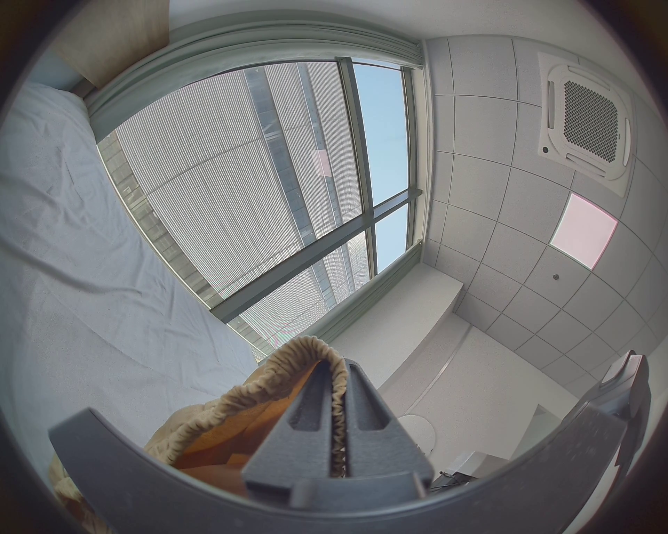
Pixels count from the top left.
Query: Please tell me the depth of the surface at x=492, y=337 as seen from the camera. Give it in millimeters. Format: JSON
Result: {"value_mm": 2197}
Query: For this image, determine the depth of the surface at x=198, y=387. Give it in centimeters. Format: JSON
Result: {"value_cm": 47.1}
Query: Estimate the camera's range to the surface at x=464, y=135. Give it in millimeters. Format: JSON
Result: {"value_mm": 1241}
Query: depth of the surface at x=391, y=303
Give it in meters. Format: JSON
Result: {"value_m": 2.327}
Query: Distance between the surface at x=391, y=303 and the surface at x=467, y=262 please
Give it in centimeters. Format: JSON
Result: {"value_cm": 115.6}
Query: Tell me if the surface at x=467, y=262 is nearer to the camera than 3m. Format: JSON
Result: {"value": true}
